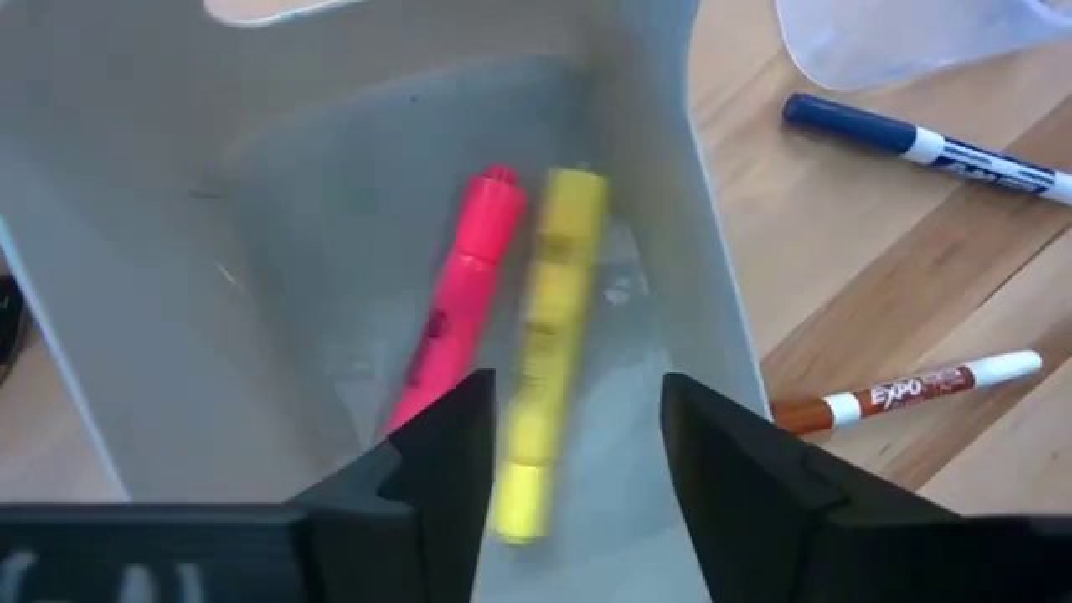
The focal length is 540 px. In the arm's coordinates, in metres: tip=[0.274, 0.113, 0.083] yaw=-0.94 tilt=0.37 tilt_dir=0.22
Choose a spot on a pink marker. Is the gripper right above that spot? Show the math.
Pink marker: at (493, 208)
Going straight down, the gripper lands at: (544, 366)
Error right in the picture ≈ -0.016 m
Error up in the picture ≈ 0.048 m
Picture right, in the arm's axes = (cos(yaw), sin(yaw)) = (cos(-0.94), sin(-0.94)) = (0.590, -0.808)
Picture up, in the arm's axes = (-sin(yaw), cos(yaw)) = (0.808, 0.590)
Move = error right × picture right + error up × picture up = -0.016 × (0.590, -0.808) + 0.048 × (0.808, 0.590) = (0.029, 0.041) m
New position = tip + move = (0.274, 0.113) + (0.029, 0.041) = (0.303, 0.154) m
Distance to move = √(0.029² + 0.041²) = 0.050 m
Lined up (within 0.02 m)? 0.050 ≥ 0.02, so no
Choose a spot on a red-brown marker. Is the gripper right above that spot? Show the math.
Red-brown marker: at (824, 412)
Going straight down, the gripper lands at: (544, 366)
Error right in the picture ≈ 0.105 m
Error up in the picture ≈ -0.022 m
Picture right, in the arm's axes = (cos(yaw), sin(yaw)) = (cos(-0.94), sin(-0.94)) = (0.590, -0.808)
Picture up, in the arm's axes = (-sin(yaw), cos(yaw)) = (0.808, 0.590)
Move = error right × picture right + error up × picture up = 0.105 × (0.590, -0.808) + (-0.022) × (0.808, 0.590) = (0.044, -0.098) m
New position = tip + move = (0.274, 0.113) + (0.044, -0.098) = (0.318, 0.015) m
Distance to move = √(0.044² + (-0.098)²) = 0.107 m
Lined up (within 0.02 m)? 0.107 ≥ 0.02, so no
